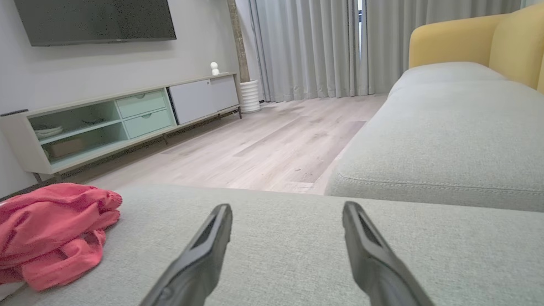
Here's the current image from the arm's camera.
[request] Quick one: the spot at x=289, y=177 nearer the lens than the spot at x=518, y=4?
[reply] yes
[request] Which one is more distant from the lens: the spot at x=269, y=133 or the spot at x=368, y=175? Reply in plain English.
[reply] Between the spot at x=269, y=133 and the spot at x=368, y=175, the greater distance from the camera belongs to the spot at x=269, y=133.
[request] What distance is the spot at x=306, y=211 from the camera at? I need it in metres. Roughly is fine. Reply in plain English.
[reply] The depth of the spot at x=306, y=211 is 0.3 m.
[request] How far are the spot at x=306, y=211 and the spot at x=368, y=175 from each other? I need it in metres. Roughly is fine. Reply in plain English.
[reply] The spot at x=306, y=211 and the spot at x=368, y=175 sit about 0.2 m from each other.
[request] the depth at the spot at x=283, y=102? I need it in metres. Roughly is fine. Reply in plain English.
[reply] The z-distance from the camera to the spot at x=283, y=102 is 3.9 m.
